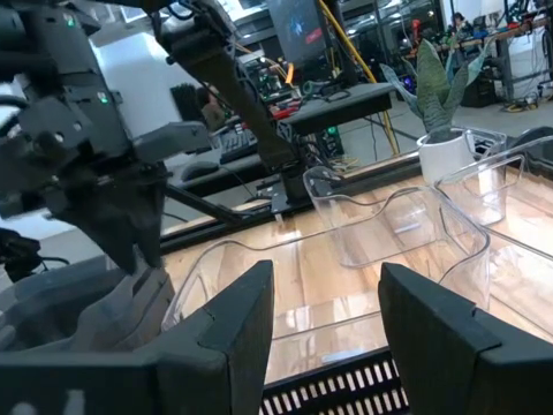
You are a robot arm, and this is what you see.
| Euclidean distance the surface at x=286, y=156 to the surface at x=551, y=25 | 391.9 cm |
| depth of the surface at x=445, y=318 | 6.9 cm |
| depth at the surface at x=551, y=25 | 326.4 cm |
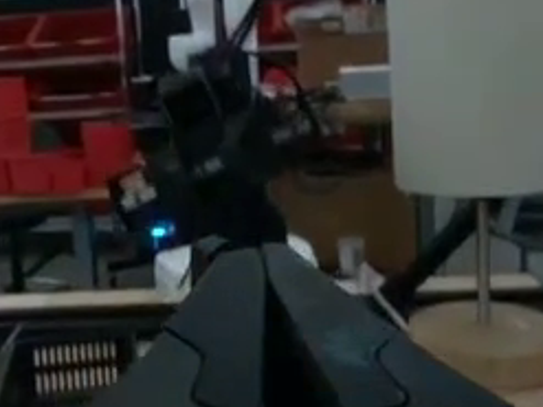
| Euclidean distance the surface at x=458, y=170 to the surface at x=392, y=223 | 183.0 cm |
| depth of the surface at x=392, y=223 | 243.0 cm |
| depth at the surface at x=458, y=170 | 61.8 cm |
